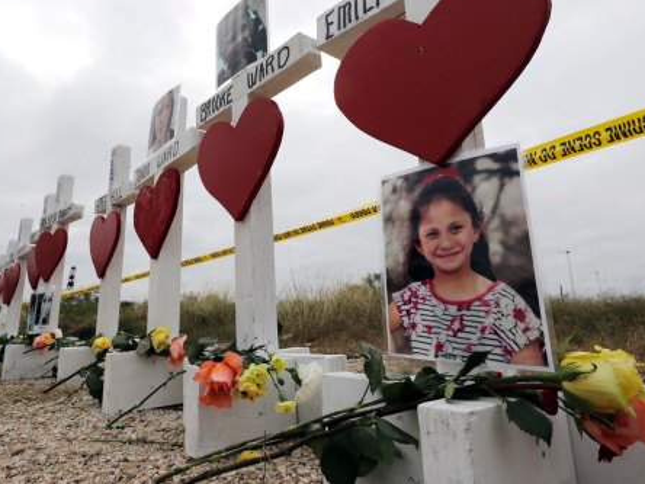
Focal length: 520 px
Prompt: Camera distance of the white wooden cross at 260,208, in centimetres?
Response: Looks like 113.2 centimetres.

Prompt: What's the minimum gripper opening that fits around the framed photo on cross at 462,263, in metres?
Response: About 0.196 metres across.

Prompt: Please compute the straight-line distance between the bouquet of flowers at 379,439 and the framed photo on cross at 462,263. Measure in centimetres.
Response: Around 24.8 centimetres.

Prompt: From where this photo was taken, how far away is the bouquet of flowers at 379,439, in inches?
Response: 23.1 inches.

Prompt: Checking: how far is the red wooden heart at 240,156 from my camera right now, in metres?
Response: Roughly 1.125 metres from the viewpoint.

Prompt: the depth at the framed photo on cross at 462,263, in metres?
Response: About 0.684 metres.

